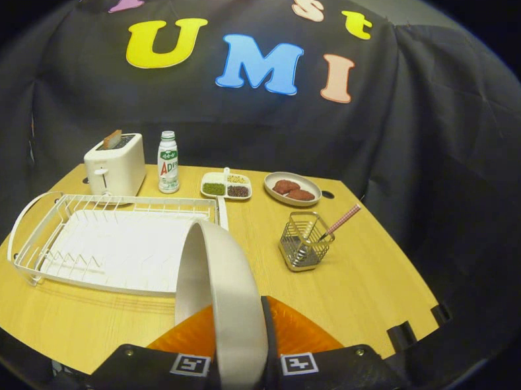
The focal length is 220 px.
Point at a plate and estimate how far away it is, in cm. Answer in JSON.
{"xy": [279, 175], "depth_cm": 74.5}
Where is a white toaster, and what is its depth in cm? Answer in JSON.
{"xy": [115, 164], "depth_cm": 43.5}
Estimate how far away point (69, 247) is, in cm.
34.8
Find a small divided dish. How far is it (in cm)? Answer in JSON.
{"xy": [224, 184], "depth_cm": 66.3}
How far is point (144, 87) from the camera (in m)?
0.61
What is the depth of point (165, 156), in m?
0.53
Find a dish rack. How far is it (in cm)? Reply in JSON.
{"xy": [103, 245], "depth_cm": 38.0}
